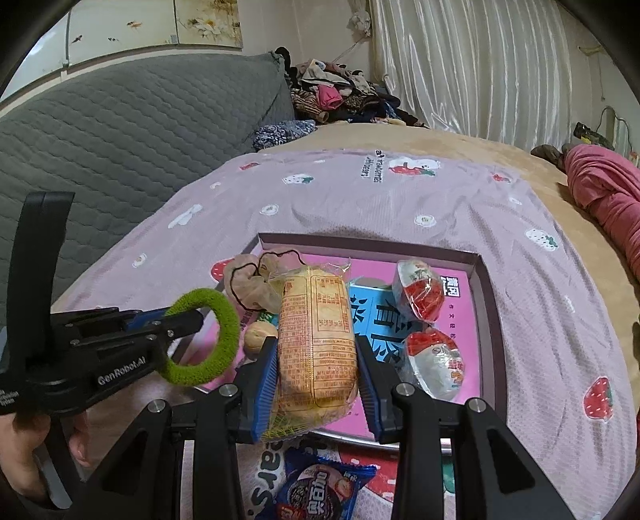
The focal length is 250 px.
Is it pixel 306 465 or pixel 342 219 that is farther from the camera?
pixel 342 219

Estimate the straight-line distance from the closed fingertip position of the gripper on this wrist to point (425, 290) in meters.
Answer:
0.126

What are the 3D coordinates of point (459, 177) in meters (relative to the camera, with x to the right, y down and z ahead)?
(0.344, -0.249, 0.488)

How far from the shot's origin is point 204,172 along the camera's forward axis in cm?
77.8

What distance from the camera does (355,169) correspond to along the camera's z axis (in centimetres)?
55.1

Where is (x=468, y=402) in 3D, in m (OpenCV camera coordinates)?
(0.050, 0.041, 0.063)

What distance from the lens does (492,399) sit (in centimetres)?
15.2

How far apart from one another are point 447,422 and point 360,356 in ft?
0.156

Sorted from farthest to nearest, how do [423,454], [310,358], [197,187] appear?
[197,187] > [310,358] > [423,454]

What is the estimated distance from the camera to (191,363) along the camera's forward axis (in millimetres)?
224

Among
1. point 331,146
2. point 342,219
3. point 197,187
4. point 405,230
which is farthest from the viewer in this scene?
point 331,146

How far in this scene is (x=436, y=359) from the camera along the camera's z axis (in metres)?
0.154

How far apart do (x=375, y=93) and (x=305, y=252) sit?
1.865 meters

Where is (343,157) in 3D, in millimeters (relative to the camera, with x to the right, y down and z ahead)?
(73, -345, 633)

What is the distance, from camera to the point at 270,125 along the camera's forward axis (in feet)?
3.611

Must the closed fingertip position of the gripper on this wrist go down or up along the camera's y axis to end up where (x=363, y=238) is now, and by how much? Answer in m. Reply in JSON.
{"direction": "up", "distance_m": 0.088}

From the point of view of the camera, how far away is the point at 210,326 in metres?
0.258

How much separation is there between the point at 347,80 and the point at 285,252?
70.16 inches

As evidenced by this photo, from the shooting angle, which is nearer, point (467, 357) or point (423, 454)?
point (423, 454)

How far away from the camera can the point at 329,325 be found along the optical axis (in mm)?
113

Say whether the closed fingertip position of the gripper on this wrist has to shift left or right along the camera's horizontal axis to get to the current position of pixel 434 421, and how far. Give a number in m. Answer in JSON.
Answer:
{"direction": "right", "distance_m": 0.033}

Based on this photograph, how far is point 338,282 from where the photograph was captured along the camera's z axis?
0.138 metres

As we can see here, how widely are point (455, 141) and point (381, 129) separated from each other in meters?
0.382

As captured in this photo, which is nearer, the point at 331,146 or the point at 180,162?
the point at 180,162

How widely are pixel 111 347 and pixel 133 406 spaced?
16.2cm

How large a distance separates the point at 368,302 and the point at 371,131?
1083 mm

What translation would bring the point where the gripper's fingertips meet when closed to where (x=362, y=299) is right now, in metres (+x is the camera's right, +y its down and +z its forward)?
(0.048, -0.014, 0.138)
